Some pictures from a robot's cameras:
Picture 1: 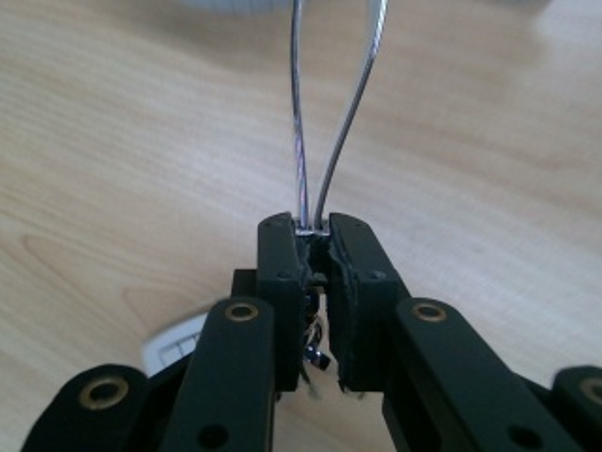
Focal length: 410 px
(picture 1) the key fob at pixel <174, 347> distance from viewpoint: 6.6 in.
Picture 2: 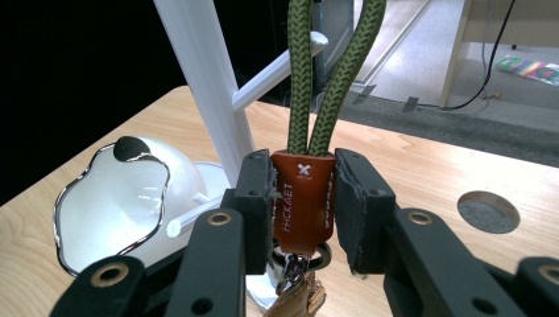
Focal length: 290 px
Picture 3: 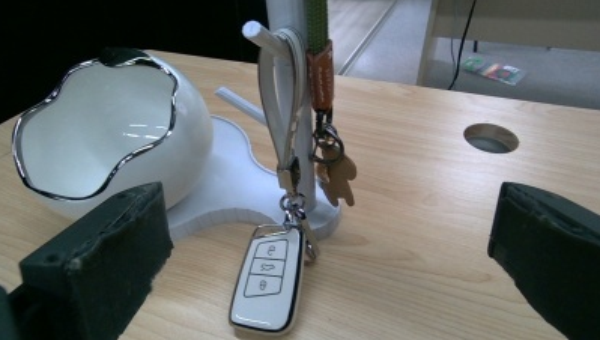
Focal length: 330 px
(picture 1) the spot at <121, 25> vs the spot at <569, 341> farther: The spot at <121, 25>.
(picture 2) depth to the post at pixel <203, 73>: 4.5 in.
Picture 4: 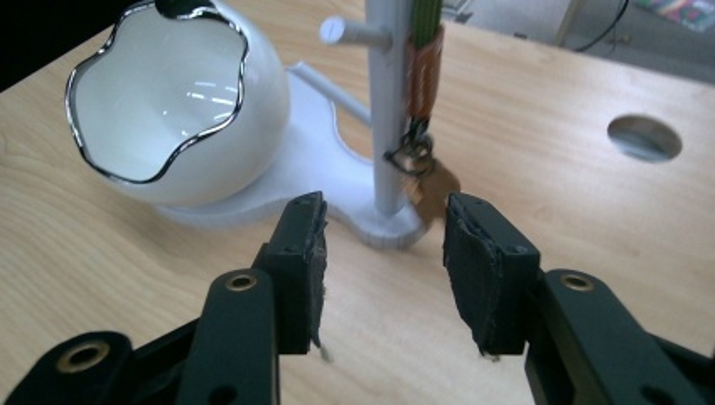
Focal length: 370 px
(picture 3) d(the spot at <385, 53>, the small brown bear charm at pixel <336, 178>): 78.6 in.
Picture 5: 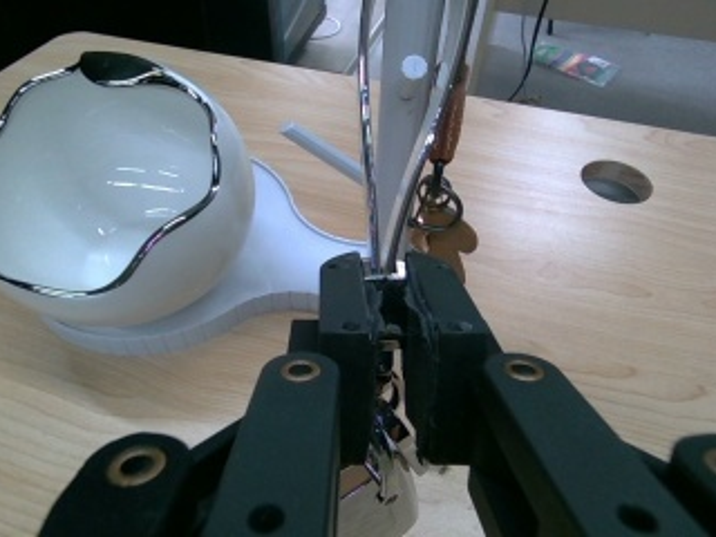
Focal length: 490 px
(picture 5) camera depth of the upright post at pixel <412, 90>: 4.6 in.
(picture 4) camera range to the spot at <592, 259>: 8.9 in.
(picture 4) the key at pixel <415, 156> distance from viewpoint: 7.3 in.
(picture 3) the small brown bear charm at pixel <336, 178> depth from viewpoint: 8.8 in.
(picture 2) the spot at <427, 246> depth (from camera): 2.3 in.
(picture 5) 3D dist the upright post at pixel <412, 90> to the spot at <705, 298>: 10.4 in.
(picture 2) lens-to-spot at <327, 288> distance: 9.7 in.
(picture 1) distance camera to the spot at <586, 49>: 7.5 in.
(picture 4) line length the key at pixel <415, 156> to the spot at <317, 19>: 11.1 in.
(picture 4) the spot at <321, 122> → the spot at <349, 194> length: 3.0 in.
